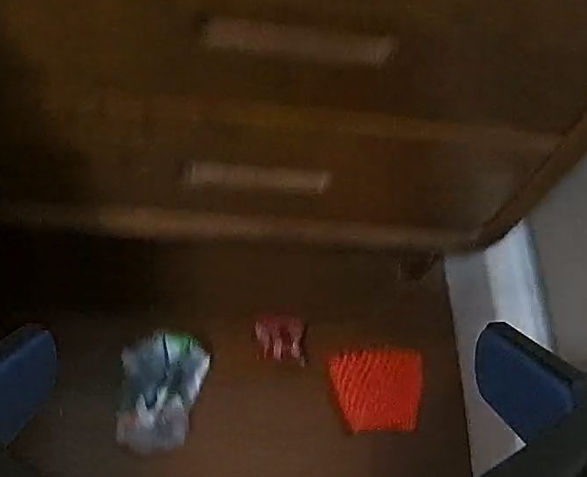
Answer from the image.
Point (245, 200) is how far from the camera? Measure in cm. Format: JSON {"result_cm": 54.7}
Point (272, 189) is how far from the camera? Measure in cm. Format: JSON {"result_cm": 53.2}
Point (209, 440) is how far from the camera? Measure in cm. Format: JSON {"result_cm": 61.2}
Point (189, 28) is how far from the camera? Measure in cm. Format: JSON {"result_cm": 36.0}
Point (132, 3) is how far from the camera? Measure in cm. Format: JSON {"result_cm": 33.8}
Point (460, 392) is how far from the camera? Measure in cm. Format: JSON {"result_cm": 70.0}
